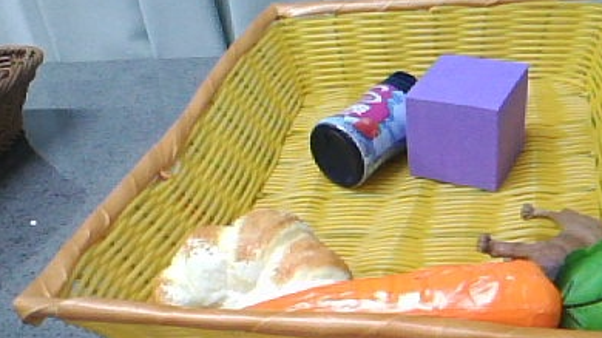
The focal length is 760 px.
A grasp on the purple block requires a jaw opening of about 7.7 centimetres.
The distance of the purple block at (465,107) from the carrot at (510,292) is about 17.9 centimetres.
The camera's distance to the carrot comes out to 29.9 centimetres.
